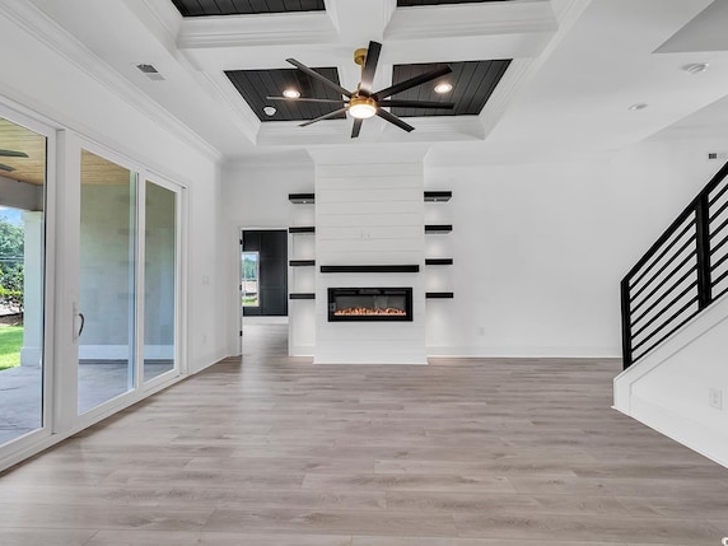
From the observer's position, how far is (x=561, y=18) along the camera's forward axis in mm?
2977

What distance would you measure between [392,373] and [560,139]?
11.9 feet

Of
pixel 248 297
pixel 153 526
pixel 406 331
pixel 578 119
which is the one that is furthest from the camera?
pixel 248 297

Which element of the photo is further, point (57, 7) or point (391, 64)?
point (391, 64)

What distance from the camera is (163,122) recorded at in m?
4.24

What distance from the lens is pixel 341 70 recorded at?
148 inches

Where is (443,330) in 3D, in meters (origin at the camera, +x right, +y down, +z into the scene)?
(1.21, 0.88, 6.23)

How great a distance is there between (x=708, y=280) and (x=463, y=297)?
346 cm

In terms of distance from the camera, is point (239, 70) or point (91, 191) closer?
point (91, 191)

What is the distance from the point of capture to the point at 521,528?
1893mm

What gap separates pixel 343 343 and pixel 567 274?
3514mm

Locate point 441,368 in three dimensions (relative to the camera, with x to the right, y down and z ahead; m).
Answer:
(1.01, 1.26, 5.40)

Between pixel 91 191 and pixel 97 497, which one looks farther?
pixel 91 191

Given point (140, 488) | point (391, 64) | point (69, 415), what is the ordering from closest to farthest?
point (140, 488)
point (69, 415)
point (391, 64)

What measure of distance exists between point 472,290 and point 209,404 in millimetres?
4084

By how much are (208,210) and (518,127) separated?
4.11 meters

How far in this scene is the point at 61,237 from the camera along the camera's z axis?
2.88m

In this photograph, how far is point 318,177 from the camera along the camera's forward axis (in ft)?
19.2

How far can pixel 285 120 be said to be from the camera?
17.3 feet

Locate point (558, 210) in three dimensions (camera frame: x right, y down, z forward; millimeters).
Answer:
(2925, -941, 6213)

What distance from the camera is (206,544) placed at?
5.74 ft

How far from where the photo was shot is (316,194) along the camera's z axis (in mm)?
5822

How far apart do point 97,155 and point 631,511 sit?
14.3 feet
